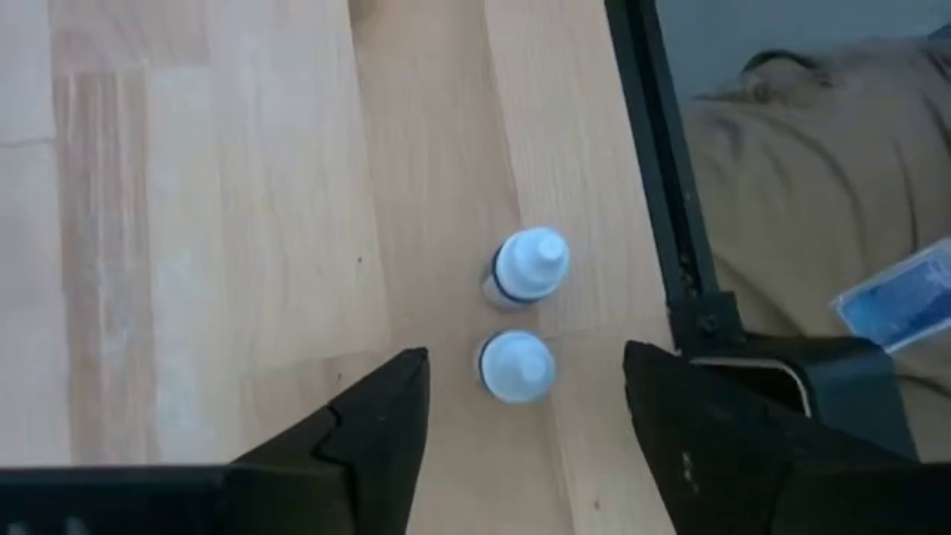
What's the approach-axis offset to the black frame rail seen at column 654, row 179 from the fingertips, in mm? 71 millimetres
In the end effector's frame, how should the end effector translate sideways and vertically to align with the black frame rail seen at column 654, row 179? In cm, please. 5.0 centimetres right / 2.9 centimetres up
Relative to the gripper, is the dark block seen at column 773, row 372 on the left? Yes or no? no
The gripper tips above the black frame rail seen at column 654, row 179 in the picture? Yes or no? no
